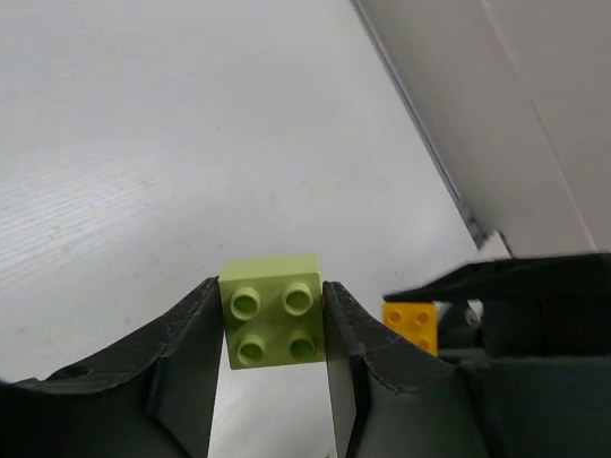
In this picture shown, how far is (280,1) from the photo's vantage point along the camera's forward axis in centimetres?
59.4

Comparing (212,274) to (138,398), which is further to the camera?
(212,274)

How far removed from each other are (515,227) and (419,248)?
256 mm

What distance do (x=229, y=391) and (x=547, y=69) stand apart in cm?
62.7

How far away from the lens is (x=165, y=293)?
380mm

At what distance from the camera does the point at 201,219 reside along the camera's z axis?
425 mm

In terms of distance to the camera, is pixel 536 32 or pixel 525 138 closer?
pixel 536 32

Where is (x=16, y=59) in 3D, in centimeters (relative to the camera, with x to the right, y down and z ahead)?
(-23.5, -13.8, 35.2)

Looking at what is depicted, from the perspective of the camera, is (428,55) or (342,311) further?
(428,55)

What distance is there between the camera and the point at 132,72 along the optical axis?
419mm

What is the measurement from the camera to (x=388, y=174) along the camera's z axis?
64.8 cm

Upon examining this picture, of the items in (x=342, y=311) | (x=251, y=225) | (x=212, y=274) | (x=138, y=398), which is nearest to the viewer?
(x=138, y=398)

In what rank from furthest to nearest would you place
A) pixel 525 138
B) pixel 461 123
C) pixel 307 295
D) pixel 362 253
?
pixel 461 123 > pixel 525 138 > pixel 362 253 > pixel 307 295

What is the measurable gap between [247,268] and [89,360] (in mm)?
65

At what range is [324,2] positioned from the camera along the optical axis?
26.04 inches

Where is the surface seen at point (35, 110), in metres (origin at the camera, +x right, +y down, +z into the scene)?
(-0.219, -0.096, 0.351)

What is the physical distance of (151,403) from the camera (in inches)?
2.80

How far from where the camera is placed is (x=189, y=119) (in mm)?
447

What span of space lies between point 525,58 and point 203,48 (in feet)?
1.57

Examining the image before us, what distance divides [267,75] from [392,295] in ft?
1.19

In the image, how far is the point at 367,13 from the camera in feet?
2.44

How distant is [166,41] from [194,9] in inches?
2.51

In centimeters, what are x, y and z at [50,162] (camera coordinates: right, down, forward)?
(-20.5, -5.4, 34.8)
